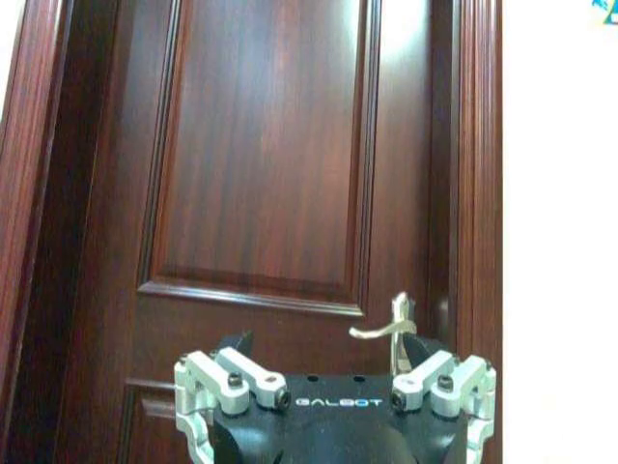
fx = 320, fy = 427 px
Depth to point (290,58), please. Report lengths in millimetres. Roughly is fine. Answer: 668 millimeters
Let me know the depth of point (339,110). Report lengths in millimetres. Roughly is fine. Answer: 654 millimeters
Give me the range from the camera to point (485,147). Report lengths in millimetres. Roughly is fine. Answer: 521 millimeters
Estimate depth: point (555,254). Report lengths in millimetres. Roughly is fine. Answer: 515 millimeters
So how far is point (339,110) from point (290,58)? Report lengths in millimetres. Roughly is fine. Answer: 136 millimeters
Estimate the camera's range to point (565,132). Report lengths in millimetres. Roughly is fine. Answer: 535 millimeters
